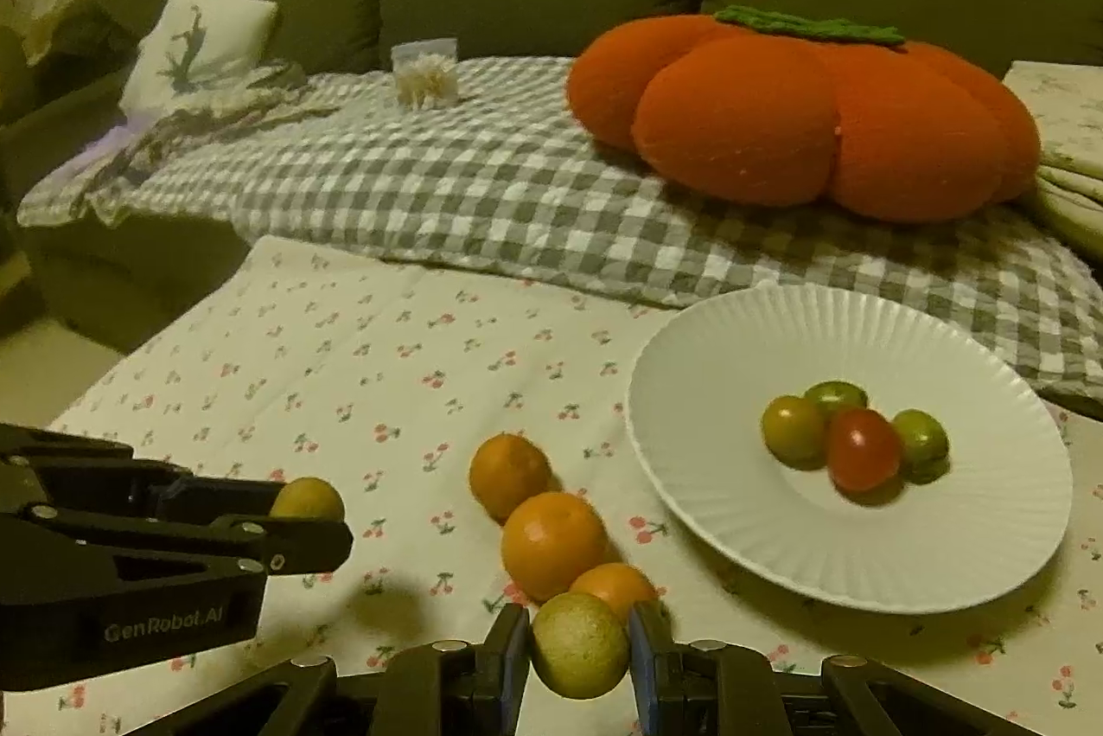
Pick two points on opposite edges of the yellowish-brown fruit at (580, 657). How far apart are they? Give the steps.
Real size ≈ 2.2 cm
Opposite edges: (580, 593), (580, 699)
Size in pixels = 699 − 593 = 106 px
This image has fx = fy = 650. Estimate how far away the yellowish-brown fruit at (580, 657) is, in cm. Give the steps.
Distance = focal length × real size / size in pixels = 650 × 2.2 / 106 = 13.5 cm
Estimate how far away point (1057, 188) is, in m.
0.394
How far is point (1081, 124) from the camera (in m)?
0.391
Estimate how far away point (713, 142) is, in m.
0.337
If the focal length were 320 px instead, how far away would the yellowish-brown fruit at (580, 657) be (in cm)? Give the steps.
Distance = focal length × real size / size in pixels = 320 × 2.2 / 106 = 6.6 cm
